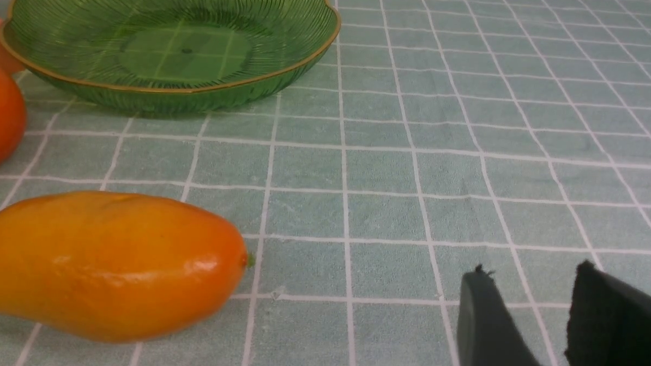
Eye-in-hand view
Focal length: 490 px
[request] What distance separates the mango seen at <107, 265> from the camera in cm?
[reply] 19.1
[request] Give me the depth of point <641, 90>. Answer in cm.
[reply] 42.1
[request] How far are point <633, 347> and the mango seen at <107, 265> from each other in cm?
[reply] 17.3
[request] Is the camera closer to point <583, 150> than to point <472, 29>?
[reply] Yes
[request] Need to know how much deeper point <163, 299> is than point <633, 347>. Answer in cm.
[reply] 11.1
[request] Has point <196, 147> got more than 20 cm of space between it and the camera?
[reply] Yes
